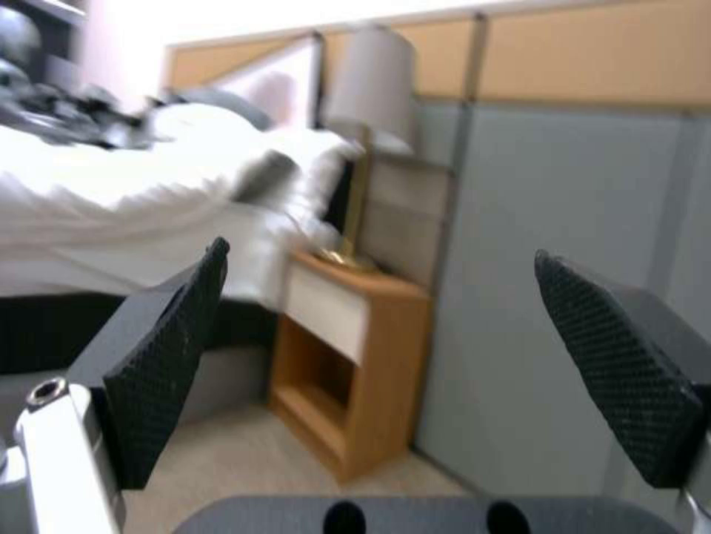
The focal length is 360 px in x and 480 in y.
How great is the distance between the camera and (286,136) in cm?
142.9

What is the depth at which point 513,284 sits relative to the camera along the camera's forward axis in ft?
3.50

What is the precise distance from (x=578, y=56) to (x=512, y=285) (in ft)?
1.68

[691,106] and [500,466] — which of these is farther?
[500,466]

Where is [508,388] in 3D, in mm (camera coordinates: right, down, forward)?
(460, 260, 1067)

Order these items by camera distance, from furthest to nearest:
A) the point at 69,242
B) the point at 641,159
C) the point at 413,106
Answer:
the point at 413,106 → the point at 641,159 → the point at 69,242

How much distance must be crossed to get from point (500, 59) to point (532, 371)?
0.72 meters

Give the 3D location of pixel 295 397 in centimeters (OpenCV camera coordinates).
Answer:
(-20.1, 32.4, 123.5)

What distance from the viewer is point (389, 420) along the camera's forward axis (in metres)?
1.11

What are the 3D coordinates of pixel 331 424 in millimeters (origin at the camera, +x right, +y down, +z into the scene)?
(-73, 363, 1139)

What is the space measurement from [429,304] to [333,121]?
1.711ft

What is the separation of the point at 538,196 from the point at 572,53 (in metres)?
0.31

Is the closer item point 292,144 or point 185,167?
point 185,167

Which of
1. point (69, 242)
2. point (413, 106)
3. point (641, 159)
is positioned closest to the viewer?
point (69, 242)

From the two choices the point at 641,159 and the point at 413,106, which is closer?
the point at 641,159

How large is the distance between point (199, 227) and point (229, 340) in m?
0.30

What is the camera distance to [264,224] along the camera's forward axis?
42.97 inches

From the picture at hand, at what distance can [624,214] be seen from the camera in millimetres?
911

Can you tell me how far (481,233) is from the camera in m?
1.13

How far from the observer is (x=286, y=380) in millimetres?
1276

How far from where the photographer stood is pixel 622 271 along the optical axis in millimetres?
906

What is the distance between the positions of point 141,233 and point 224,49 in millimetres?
1448

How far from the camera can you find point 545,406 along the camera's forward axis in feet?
3.30
